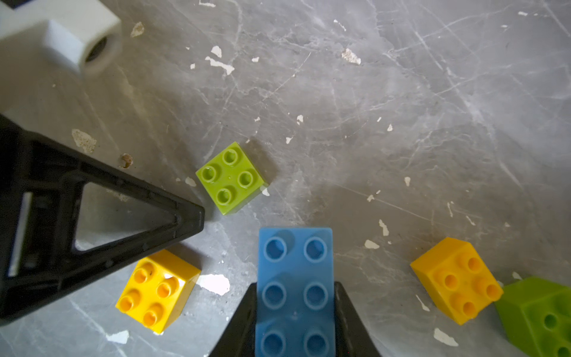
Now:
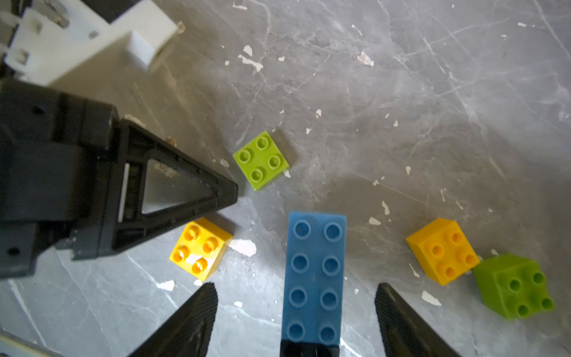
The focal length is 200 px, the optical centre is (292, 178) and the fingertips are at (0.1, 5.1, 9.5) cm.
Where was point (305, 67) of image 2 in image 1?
[283, 67]
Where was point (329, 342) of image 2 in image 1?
out of view
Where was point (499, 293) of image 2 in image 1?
[530, 331]
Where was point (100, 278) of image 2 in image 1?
[36, 332]
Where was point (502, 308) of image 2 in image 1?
[535, 350]
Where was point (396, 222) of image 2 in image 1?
[397, 244]
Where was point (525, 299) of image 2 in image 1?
[564, 339]
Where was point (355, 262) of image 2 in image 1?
[350, 296]
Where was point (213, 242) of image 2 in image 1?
[170, 283]
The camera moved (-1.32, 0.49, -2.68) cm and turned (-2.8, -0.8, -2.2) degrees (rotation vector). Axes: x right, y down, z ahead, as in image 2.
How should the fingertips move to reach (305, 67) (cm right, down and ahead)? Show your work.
Match in image 1: (283, 67)
Lens distortion: small
Without the rotation = (283, 67) rotated by (2.8, 0.8, 2.2) degrees = (290, 54)
Parallax in x = 290 − 305 = -15 px
Pixels from centre = 290 − 292 = -2 px
Depth = (focal length × move right − pixels from centre × move ahead) / parallax = (200 × (-1.32) − (-2) × (-2.68)) / (-15) = (-264 − 5.36) / (-15) = -269.36 / (-15) = 18.0 cm
Right of the camera ≈ 1.2 cm
Down from the camera ≈ -9.5 cm
Offset = (right, down, depth) − fingertips = (1.2, -9.5, 18.0) − (0.1, 5.1, 9.5) = (1.1, -14.6, 8.5) cm
Between the fingers? no
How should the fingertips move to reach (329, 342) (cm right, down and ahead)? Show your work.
Match in image 1: out of view, so can't triangulate
Depth ≈ 8.9 cm
Right of the camera ≈ 1.6 cm
Down from the camera ≈ 6.8 cm
Offset = (right, down, depth) − fingertips = (1.6, 6.8, 8.9) − (0.1, 5.1, 9.5) = (1.5, 1.7, -0.6) cm
Between the fingers? maybe
